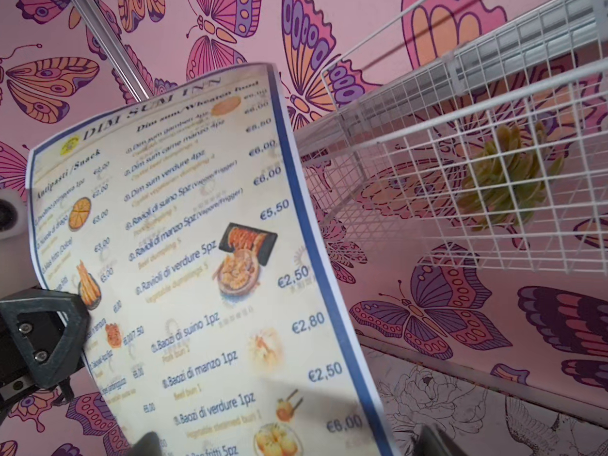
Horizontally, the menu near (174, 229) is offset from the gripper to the left.
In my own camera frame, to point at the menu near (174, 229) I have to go up.
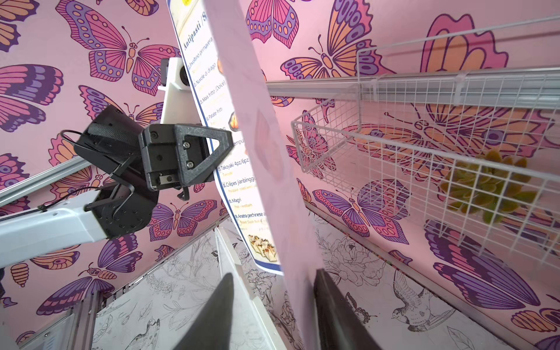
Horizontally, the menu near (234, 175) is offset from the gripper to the left.
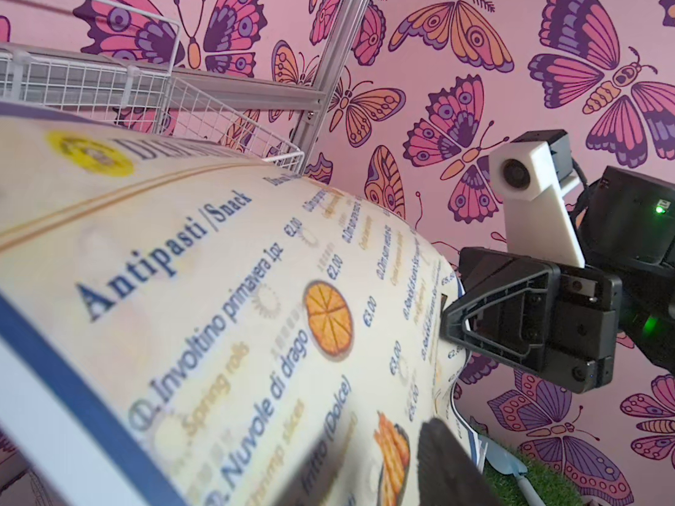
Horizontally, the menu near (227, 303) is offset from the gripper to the left.
